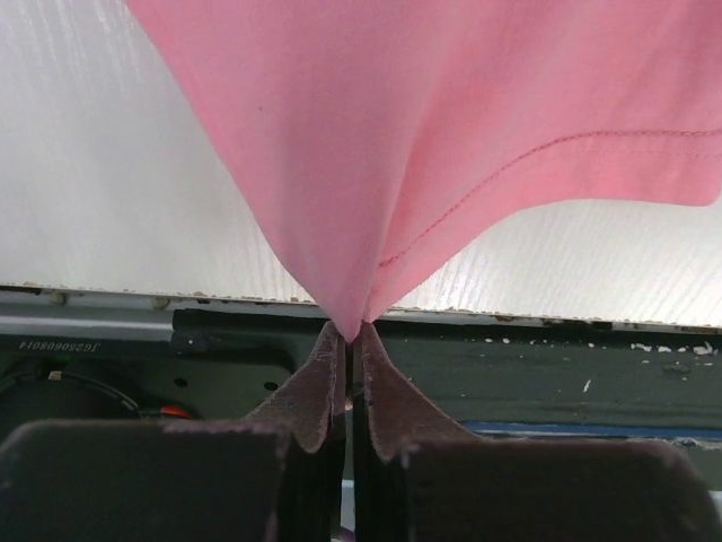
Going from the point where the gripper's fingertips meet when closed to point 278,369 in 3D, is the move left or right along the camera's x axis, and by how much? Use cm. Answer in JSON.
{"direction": "left", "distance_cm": 3.3}

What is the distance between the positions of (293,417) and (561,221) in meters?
0.13

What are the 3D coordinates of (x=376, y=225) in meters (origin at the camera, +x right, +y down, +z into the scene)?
(0.005, -0.014, 0.154)

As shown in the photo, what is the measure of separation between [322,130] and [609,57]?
0.277ft

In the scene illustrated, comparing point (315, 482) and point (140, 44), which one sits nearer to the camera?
point (315, 482)

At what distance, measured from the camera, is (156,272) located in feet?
0.62

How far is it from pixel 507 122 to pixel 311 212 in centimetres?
6.6

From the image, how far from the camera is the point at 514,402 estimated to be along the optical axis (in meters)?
0.24

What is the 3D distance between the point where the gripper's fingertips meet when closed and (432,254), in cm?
4.5

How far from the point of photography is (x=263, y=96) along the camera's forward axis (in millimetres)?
142

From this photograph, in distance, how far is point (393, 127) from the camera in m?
0.14

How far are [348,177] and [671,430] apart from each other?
0.22 metres

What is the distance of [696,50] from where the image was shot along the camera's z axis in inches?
5.34

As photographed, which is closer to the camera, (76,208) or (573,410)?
(76,208)

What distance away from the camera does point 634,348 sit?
0.699 ft

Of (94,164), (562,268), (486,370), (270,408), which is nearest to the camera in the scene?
(270,408)

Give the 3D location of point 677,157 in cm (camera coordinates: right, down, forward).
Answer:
(10.0, -3.6, 15.4)

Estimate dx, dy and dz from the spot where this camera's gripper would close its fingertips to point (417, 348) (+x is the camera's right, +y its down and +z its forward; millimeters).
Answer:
(28, 15, 63)

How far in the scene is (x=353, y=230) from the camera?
0.15 metres

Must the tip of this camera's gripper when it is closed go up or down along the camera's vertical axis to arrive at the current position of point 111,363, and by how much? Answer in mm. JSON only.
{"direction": "down", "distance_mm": 22}

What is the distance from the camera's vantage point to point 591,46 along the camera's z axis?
5.36 inches

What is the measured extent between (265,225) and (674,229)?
144 millimetres

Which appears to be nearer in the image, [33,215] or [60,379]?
[33,215]

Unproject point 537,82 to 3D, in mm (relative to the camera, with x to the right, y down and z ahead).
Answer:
(51, -54, 140)

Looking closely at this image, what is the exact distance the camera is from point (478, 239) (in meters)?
0.18

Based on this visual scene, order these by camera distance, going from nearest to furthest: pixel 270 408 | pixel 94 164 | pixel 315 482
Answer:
pixel 315 482
pixel 270 408
pixel 94 164

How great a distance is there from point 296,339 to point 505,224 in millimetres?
97
